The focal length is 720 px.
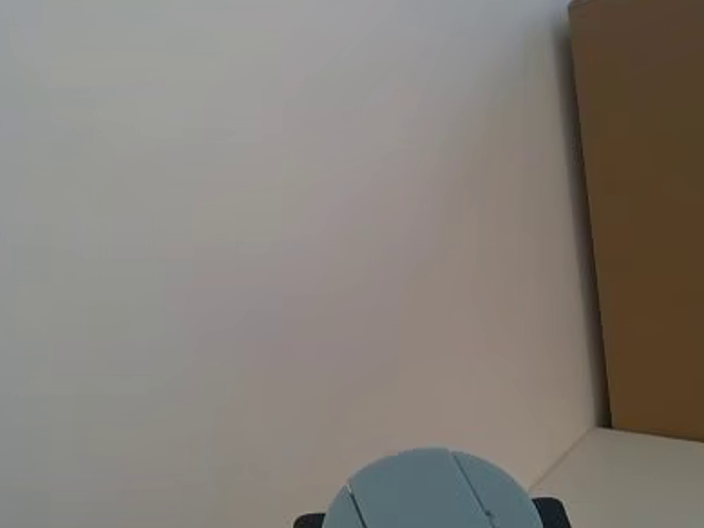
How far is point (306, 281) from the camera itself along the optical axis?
0.552 m

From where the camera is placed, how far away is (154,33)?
460 mm

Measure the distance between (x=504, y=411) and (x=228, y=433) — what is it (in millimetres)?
371

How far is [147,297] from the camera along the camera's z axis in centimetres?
45.3

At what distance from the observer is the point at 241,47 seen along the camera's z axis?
0.508 m

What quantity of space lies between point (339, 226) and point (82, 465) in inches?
10.32

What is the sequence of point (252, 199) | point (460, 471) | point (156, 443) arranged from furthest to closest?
point (252, 199) → point (156, 443) → point (460, 471)

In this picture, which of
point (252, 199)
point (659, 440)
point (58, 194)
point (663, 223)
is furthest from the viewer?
point (659, 440)

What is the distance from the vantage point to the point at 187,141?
476 millimetres

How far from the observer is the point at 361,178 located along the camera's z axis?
1.964 feet

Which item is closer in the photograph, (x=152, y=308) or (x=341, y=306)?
(x=152, y=308)

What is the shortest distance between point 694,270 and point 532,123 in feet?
0.815

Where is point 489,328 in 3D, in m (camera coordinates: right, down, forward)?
(0.145, 0.068, 0.744)

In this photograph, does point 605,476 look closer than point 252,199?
No

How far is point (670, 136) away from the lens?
769 millimetres

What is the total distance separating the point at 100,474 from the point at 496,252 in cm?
46.7

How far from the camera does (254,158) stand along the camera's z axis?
51.7 cm

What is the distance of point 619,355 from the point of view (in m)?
0.879

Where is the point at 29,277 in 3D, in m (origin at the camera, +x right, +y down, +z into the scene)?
(-0.176, 0.008, 0.402)

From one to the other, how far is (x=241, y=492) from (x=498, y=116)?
0.468m

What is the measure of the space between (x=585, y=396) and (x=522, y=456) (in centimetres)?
17.2

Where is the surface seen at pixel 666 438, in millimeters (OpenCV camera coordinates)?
(397, 220, 864)

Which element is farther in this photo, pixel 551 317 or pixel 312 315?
pixel 551 317
